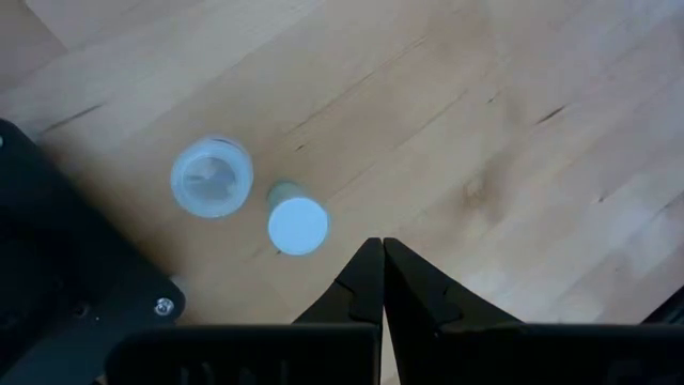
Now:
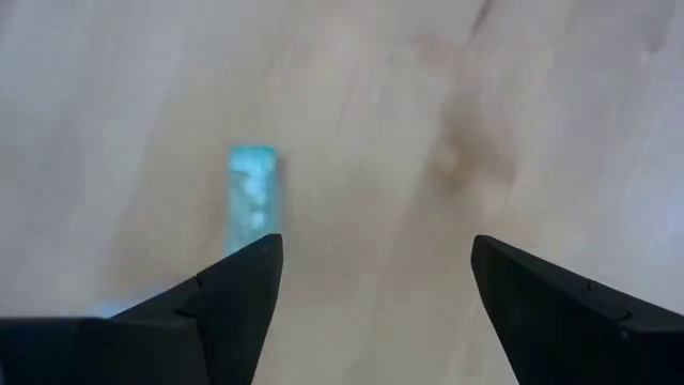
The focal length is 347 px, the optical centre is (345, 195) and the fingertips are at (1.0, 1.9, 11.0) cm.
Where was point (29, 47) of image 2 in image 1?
out of view
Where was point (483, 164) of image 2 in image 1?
[489, 203]
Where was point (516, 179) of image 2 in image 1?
[497, 224]
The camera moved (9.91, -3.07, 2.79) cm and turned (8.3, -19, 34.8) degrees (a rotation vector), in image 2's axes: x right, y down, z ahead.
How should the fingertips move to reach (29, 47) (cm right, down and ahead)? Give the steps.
Same point in image 1: out of view, so can't triangulate
Depth ≈ 18.8 cm
Right of the camera ≈ -17.3 cm
Down from the camera ≈ -8.1 cm
Offset = (right, down, depth) - fingertips = (-17.3, -8.1, 18.8) - (1.0, 1.9, 11.0) = (-18.3, -10.0, 7.8) cm
Between the fingers? no
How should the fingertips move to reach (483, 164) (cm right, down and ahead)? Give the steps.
Same point in image 1: (489, 203)
Lens distortion: small
Corrected for the turn = (489, 203) rotated by (-8.3, 19, -34.8) degrees = (631, 117)
Shift in x = 631 - 483 = 148 px
Pixels from centre = 631 - 345 = 286 px
Depth = (focal length * move right - pixels from centre * move ahead) / shift = (347 * 9.91 - 286 * 2.79) / 148 = (3438.77 - 797.94) / 148 = 2640.83 / 148 = 17.8 cm
Right of the camera = (x - centre x) * depth / focal length = (483 - 345) * 17.8 / 347 = 7.1 cm
Down from the camera = (y - centre y) * depth / focal length = (164 - 195) * 17.8 / 347 = -1.6 cm
Offset = (right, down, depth) - fingertips = (7.1, -1.6, 17.8) - (1.0, 1.9, 11.0) = (6.1, -3.5, 6.8) cm
Between the fingers? no
